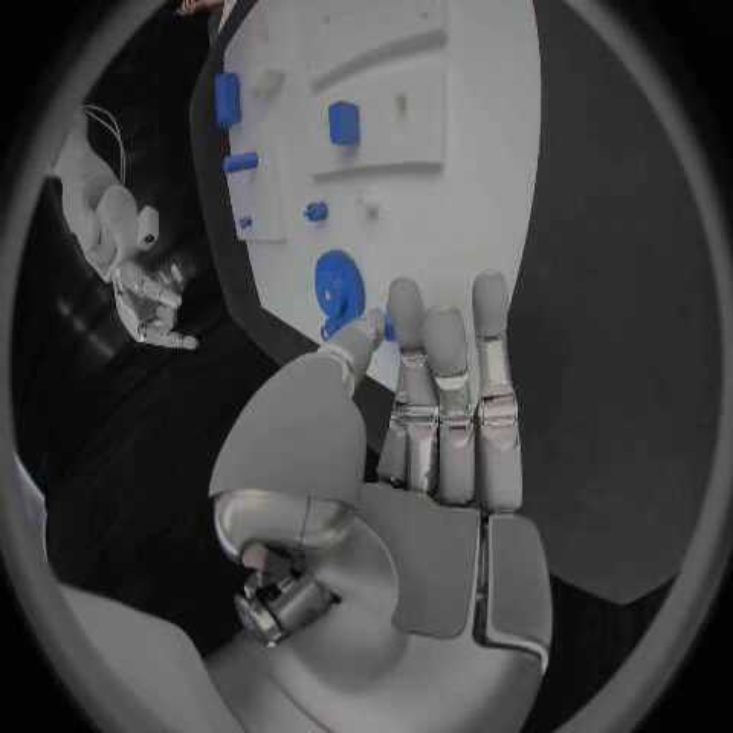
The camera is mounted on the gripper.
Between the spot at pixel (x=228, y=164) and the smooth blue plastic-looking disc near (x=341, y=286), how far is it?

About 16.4 cm

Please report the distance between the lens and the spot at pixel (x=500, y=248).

About 10.0 cm

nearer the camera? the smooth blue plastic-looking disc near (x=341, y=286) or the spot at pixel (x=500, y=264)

The spot at pixel (x=500, y=264)

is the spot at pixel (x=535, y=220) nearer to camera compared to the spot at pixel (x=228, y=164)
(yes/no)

Yes

